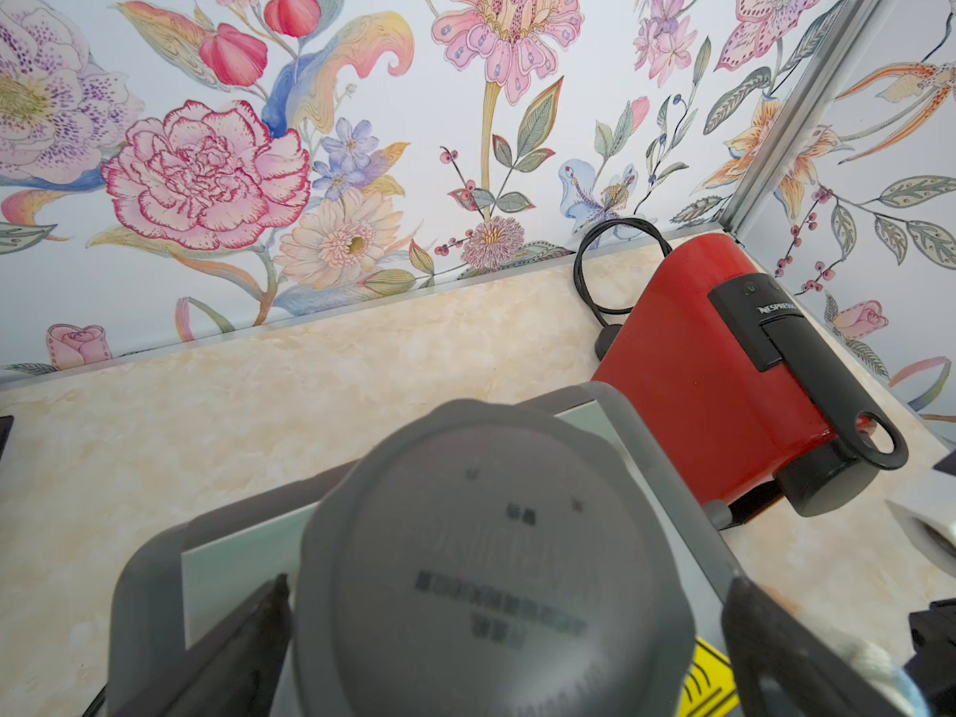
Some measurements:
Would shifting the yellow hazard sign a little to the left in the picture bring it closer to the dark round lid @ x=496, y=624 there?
yes
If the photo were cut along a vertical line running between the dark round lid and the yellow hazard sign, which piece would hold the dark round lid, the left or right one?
left
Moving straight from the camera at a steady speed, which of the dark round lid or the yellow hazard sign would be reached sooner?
the dark round lid
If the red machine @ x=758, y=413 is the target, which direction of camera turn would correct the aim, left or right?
right
